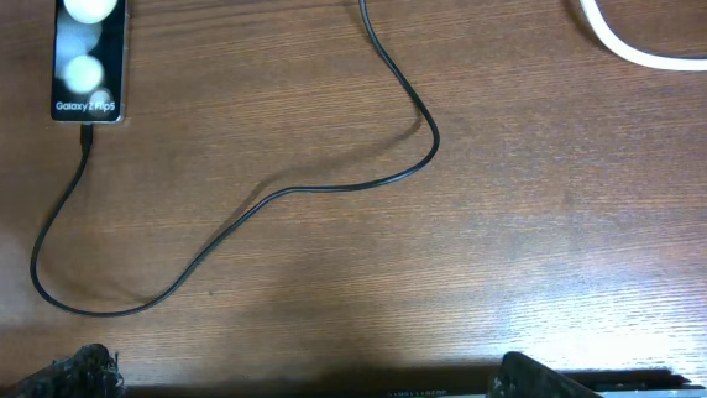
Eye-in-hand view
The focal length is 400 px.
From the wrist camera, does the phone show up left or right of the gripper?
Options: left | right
left

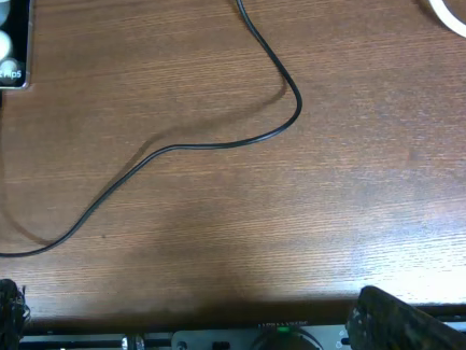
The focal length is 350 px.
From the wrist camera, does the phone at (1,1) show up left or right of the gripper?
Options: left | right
left

